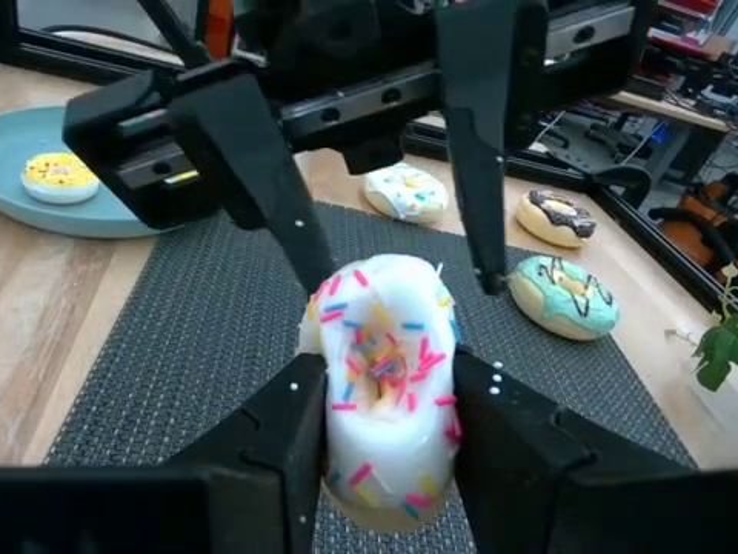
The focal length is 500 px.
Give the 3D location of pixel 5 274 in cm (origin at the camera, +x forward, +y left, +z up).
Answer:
(26.5, 20.5, 0.1)

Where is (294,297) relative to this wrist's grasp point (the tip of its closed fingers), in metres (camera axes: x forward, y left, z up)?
(0.219, 0.053, 0.005)

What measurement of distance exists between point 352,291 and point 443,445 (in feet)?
0.108

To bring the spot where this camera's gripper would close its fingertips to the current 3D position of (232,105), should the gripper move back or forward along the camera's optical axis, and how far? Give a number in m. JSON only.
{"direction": "forward", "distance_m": 0.026}

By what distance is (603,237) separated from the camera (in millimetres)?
582

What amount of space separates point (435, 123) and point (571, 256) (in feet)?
0.908

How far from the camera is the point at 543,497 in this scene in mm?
64

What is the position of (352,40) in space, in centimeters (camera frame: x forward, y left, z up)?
(14.9, 0.5, 7.0)

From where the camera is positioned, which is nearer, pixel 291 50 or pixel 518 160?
pixel 291 50

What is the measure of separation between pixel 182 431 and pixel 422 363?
0.567ft

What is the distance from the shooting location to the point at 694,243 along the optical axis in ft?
8.325

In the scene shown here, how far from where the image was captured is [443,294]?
3.99 inches

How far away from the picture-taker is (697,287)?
521 millimetres

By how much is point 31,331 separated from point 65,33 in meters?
0.485

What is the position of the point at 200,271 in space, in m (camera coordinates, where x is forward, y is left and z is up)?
(0.319, 0.110, 0.003)

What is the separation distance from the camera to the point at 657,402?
359 mm

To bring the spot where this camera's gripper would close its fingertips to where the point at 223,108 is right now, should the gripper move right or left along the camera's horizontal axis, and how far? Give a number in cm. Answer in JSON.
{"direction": "left", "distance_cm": 4.3}

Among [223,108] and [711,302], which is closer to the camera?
[223,108]

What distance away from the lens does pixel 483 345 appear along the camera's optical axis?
0.350 metres

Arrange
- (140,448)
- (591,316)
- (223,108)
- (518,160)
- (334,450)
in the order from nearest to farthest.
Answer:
(334,450) → (223,108) → (140,448) → (591,316) → (518,160)

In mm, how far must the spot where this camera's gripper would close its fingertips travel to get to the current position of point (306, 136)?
91

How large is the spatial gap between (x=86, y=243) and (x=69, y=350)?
9.4cm

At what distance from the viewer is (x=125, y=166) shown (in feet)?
0.525

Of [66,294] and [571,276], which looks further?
[571,276]

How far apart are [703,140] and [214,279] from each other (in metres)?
3.965

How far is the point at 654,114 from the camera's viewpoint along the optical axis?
2371mm

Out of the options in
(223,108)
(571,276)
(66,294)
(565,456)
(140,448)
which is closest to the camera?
(565,456)
